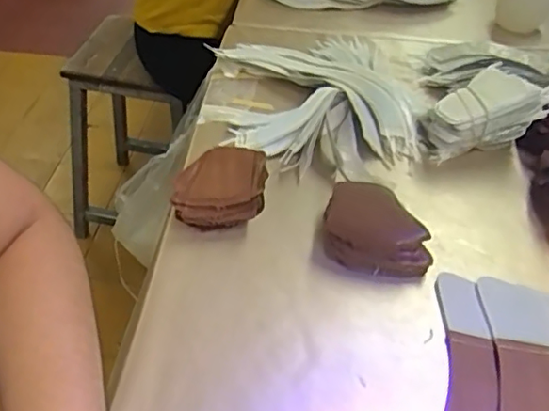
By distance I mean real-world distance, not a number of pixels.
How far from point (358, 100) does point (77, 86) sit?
28.82 inches

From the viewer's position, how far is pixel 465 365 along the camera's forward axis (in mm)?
455

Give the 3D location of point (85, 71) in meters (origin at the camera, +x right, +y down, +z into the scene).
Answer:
(-0.382, -0.272, 1.131)

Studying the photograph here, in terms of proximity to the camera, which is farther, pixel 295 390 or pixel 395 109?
pixel 395 109

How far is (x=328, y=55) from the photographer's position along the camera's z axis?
0.749m

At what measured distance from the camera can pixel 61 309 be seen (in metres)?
0.321

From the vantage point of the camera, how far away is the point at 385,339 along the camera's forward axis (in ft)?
1.530

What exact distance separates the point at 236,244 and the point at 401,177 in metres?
0.195

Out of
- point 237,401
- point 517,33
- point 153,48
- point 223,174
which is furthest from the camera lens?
point 153,48

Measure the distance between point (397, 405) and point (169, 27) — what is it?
780 mm

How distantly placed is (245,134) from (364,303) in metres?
0.235

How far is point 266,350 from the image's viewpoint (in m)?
0.449

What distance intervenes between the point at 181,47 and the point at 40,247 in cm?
76.3

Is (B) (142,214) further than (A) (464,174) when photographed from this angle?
Yes

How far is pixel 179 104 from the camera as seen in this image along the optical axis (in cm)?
114.0

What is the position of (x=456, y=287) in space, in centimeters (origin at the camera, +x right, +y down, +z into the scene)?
(15.1, 6.8, 50.3)

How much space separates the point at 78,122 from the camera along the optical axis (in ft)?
4.010

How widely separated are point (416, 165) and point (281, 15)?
0.361 meters

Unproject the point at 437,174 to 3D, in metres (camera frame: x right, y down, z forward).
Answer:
(0.169, -0.033, 0.624)

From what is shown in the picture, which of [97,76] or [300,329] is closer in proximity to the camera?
[300,329]

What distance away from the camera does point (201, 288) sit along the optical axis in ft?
1.577

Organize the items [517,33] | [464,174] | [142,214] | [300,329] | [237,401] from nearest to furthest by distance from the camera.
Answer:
[237,401] < [300,329] < [464,174] < [142,214] < [517,33]

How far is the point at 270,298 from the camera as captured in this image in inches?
19.13
